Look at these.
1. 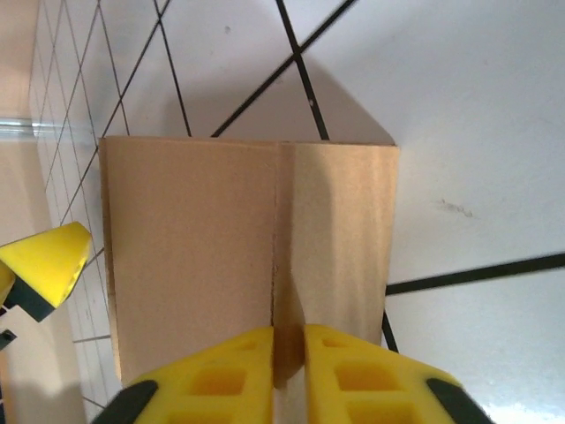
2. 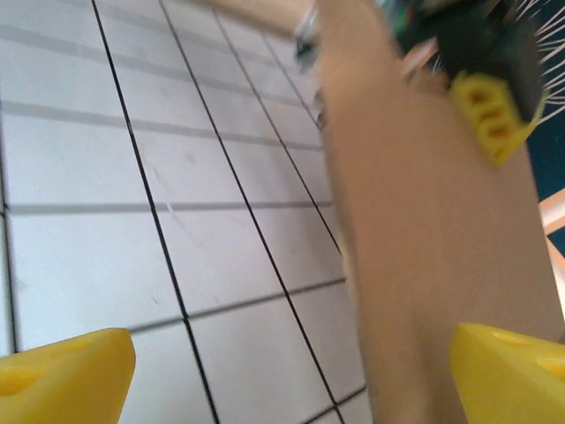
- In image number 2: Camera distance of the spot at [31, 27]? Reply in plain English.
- It's 34.0 centimeters away.
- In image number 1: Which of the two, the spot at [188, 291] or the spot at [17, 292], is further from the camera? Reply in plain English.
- The spot at [17, 292] is further away.
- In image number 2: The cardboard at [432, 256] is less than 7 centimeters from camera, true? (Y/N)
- N
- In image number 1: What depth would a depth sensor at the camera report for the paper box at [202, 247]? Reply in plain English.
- Estimated at 11.7 centimeters.
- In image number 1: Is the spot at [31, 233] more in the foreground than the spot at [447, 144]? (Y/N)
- N
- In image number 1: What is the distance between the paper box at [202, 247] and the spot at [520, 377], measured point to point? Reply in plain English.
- Just about 10.0 centimeters.
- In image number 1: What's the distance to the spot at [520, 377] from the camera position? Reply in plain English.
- It's about 9.4 centimeters away.
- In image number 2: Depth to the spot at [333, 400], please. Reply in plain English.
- Somewhere near 28.4 centimeters.
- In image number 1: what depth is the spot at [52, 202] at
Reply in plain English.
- The spot at [52, 202] sits about 64.0 centimeters away.
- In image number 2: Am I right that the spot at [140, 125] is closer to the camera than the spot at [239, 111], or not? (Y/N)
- Y
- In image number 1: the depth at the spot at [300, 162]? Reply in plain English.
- It's roughly 8.2 centimeters from the lens.
